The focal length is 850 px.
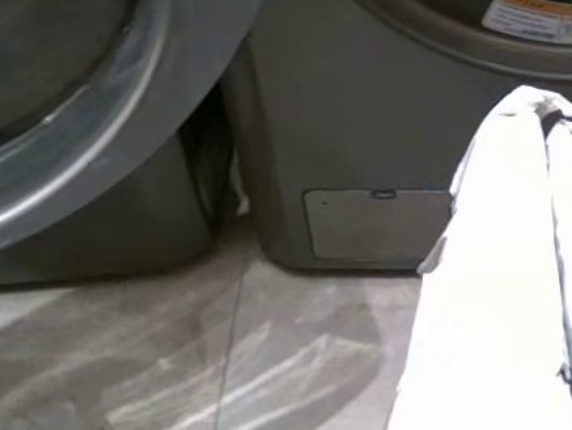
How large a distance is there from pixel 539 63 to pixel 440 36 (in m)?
0.092

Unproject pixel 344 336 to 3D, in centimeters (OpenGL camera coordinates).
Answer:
(6.3, -12.6, -90.9)

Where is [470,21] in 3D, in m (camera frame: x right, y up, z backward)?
(0.156, 0.166, -0.712)

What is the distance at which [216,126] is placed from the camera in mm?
934

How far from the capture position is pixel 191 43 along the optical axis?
1.970 ft

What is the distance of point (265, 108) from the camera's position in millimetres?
781

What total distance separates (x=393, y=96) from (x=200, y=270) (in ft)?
1.149

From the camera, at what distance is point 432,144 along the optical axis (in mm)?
787

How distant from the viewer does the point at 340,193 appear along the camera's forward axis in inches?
33.50

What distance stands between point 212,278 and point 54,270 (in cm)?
16.4

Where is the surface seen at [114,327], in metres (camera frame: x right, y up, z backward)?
(-0.175, -0.117, -0.960)

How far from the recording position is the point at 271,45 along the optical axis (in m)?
0.726

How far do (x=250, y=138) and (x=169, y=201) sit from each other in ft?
0.469

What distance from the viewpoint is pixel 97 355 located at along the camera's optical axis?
3.085 feet

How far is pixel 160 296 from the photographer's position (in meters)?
0.979

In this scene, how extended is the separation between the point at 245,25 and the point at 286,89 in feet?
0.503

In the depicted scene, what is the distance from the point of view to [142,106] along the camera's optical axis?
2.008 feet
